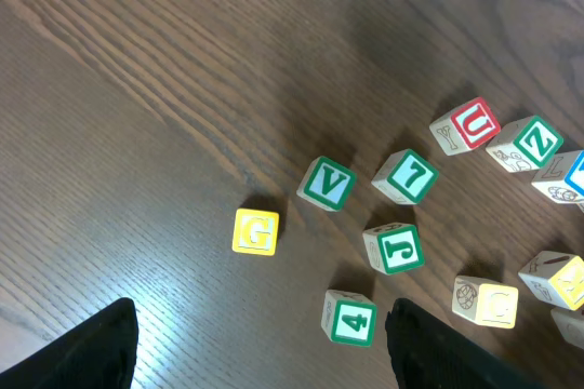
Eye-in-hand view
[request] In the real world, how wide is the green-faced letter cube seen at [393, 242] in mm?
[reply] Around 38 mm.
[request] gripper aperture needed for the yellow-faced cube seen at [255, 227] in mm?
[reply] Around 29 mm.
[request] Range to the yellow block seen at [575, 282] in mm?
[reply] Around 255 mm.
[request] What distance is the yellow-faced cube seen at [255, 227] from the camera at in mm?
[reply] Around 245 mm.
